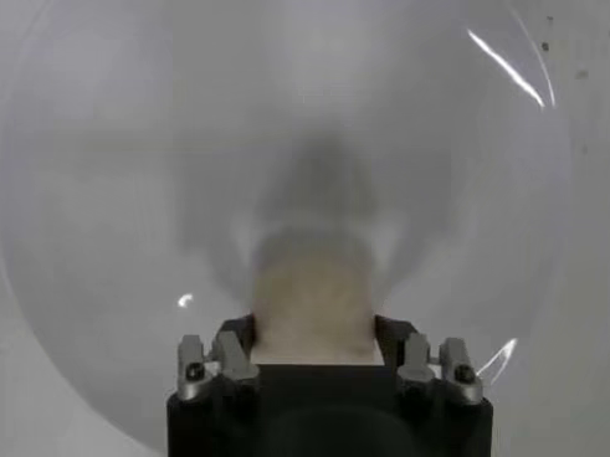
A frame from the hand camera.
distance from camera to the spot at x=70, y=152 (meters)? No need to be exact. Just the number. 0.22
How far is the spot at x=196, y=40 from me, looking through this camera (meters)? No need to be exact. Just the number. 0.22
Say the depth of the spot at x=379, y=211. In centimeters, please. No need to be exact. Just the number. 24
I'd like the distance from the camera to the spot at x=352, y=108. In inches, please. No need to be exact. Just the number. 9
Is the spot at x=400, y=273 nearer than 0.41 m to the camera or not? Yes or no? yes
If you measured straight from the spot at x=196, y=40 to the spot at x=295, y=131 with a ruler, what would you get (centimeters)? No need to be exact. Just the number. 7
